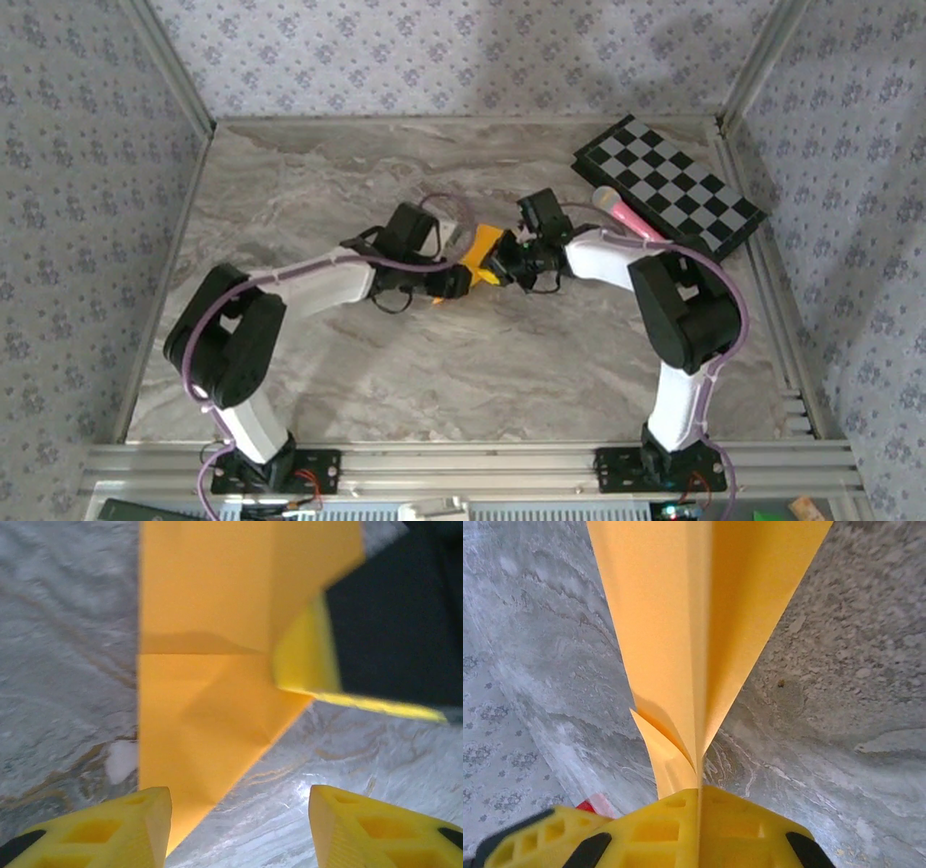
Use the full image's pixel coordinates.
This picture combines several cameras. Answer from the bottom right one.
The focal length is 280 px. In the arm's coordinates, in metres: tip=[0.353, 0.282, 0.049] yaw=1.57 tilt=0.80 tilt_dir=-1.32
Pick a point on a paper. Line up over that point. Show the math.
Paper: at (702, 630)
Where the gripper would land: (755, 749)
Error right in the picture ≈ -0.021 m
Error up in the picture ≈ 0.047 m
Picture right, in the arm's axes = (cos(yaw), sin(yaw)) = (cos(1.57), sin(1.57)) = (0.001, 1.000)
Picture up, in the arm's axes = (-sin(yaw), cos(yaw)) = (-1.000, 0.001)
Move = error right × picture right + error up × picture up = -0.021 × (0.001, 1.000) + 0.047 × (-1.000, 0.001) = (-0.047, -0.021) m
Target = tip + move = (0.353, 0.282) + (-0.047, -0.021) = (0.306, 0.261) m
Distance to move = √((-0.047)² + (-0.021)²) = 0.051 m
Already lined up (within 0.02 m)? 0.051 ≥ 0.02, so no
